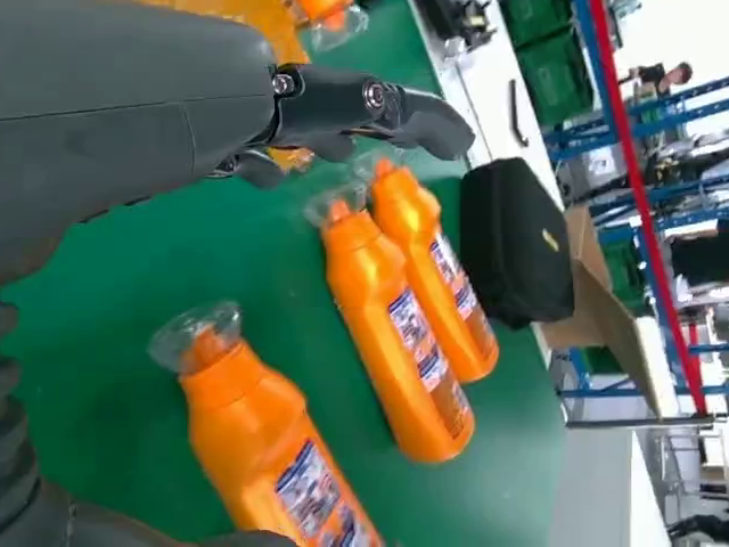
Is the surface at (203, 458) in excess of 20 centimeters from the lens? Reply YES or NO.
YES
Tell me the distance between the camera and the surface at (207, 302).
35.1 centimeters
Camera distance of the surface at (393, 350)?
43.9 centimeters
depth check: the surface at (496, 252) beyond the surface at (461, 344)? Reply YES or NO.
YES
